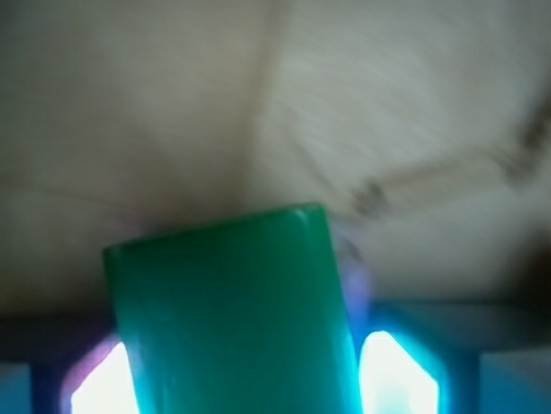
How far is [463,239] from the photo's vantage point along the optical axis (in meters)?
0.064

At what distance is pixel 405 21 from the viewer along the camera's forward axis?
6.0 cm

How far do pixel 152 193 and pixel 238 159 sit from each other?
0.015 meters

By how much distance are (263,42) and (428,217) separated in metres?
0.040

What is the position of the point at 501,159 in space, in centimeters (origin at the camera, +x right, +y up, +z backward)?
(3.9, 0.8, -6.4)

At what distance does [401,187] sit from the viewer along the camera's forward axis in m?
0.062

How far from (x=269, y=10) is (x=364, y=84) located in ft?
0.064

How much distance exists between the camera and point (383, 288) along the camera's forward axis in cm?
6.3

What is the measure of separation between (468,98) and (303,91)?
0.028m

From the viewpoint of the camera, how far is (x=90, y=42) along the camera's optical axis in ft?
0.178

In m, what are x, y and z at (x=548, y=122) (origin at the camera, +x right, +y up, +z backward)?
(0.049, 0.015, -0.065)

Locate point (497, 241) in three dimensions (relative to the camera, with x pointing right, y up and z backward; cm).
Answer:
(3.9, -0.6, -6.5)

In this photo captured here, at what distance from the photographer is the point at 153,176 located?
2.23 inches

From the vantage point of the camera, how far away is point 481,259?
6.4 centimetres

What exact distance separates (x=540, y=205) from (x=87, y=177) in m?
0.078

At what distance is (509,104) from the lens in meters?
0.064

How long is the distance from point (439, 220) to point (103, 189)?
0.056m

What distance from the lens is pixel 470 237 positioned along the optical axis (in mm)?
64
